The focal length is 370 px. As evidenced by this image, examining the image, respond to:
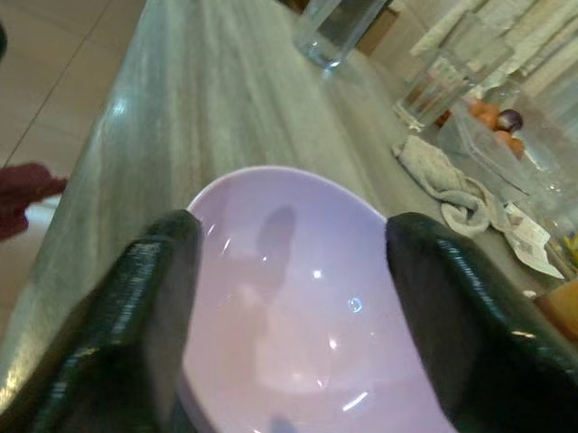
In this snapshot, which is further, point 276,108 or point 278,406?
point 276,108

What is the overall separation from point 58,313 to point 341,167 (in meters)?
0.243

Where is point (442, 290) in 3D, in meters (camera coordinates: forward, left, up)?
(0.070, -0.029, -0.015)

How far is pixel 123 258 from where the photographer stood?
0.069 metres

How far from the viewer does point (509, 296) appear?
0.200 feet

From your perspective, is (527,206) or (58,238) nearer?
(58,238)

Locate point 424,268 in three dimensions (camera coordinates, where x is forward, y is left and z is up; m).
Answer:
(0.077, -0.029, -0.012)

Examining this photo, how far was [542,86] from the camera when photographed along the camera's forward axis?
2.353ft

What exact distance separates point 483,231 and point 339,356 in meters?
0.292

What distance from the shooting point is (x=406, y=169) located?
394mm

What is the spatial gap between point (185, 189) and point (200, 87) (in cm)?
11.3

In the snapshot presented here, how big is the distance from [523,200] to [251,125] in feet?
1.240

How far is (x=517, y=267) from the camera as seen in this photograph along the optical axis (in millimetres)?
395

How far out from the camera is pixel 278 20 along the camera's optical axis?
1.570ft

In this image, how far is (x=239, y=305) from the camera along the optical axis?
0.179 meters

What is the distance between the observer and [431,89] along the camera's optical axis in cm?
49.5

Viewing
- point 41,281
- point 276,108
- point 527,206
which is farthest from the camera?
point 527,206

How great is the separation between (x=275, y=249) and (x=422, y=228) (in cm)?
11.7

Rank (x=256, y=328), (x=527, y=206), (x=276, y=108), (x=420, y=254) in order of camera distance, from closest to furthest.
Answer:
(x=420, y=254), (x=256, y=328), (x=276, y=108), (x=527, y=206)

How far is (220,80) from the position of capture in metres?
0.309

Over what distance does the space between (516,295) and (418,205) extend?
1.026 feet

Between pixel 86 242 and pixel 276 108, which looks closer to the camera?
pixel 86 242

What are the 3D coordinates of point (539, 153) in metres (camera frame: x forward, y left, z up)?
(0.555, -0.385, 0.087)
